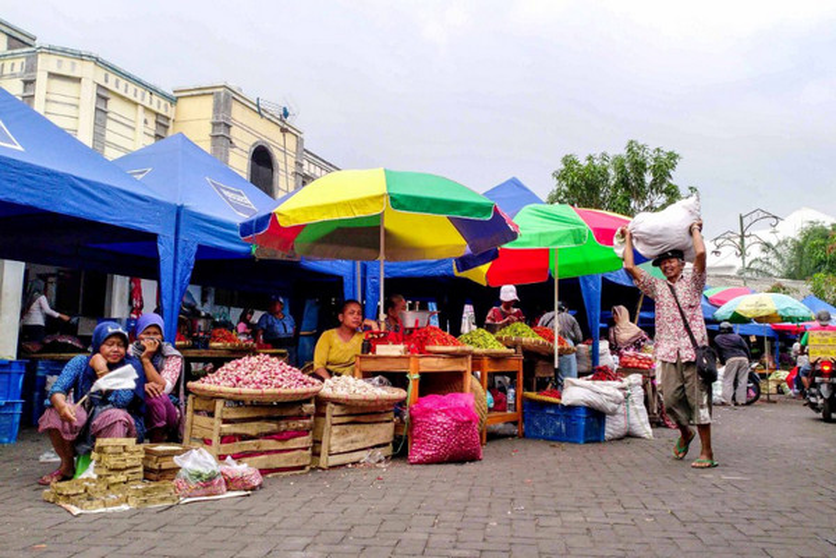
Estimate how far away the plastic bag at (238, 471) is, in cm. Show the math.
Edges: (220, 474), (261, 474)
Physical size ≈ 29.7 cm
Size in pixels = 261 − 220 = 41 px
Focal length ≈ 660 px
Depth = focal length × physical size / size in pixels = 660 × 29.7 / 41 = 478.1 cm
